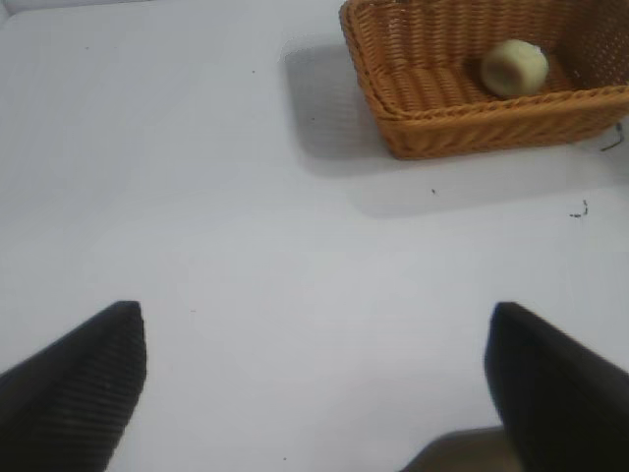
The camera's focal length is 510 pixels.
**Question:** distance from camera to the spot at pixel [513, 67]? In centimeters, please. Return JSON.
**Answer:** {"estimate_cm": 46.0}

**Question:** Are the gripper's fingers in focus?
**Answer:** No, they're blurry

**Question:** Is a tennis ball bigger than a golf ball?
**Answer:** Yes, a tennis ball is bigger than a golf ball.

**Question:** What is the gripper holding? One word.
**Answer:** Nothing

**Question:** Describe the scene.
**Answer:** A brown woven basket with a pale, rounded object inside sits at the top right of a mostly bare white surface. Two dark, blurry gripper fingers show at the lower left and right. Part of a smooth brown object is visible at the bottom edge.

